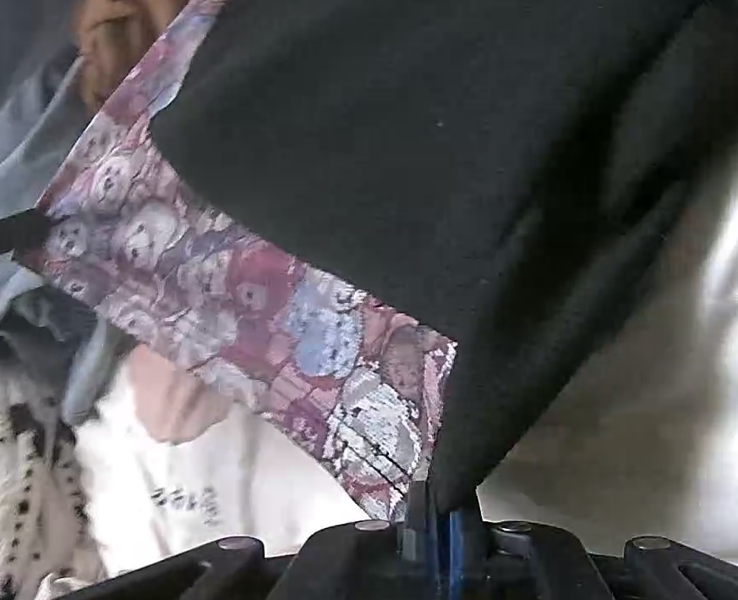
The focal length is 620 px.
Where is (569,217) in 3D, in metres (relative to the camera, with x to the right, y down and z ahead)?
(0.054, -0.023, 0.163)

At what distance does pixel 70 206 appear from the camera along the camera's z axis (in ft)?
0.952

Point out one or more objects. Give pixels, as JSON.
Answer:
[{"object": "teddy-bear patterned fabric", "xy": [248, 283]}, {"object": "black garment", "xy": [493, 55]}]

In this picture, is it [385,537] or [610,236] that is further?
[610,236]

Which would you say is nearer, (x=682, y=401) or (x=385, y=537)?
(x=385, y=537)

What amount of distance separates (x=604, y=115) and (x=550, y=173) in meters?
0.023

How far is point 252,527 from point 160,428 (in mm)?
133

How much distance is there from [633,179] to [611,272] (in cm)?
2.7

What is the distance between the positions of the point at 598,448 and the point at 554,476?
1.9 centimetres

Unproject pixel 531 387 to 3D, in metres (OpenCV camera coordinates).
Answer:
(0.038, 0.021, 0.145)

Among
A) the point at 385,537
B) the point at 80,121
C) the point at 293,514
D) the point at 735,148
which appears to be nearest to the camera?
the point at 385,537

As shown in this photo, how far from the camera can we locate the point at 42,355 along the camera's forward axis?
0.691m

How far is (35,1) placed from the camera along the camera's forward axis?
1.929 ft

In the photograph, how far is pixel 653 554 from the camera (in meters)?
0.079

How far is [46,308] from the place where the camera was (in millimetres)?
601

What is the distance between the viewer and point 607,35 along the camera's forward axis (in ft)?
0.517

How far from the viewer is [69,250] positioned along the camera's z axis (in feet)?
0.940

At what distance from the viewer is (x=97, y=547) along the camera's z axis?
1.985ft
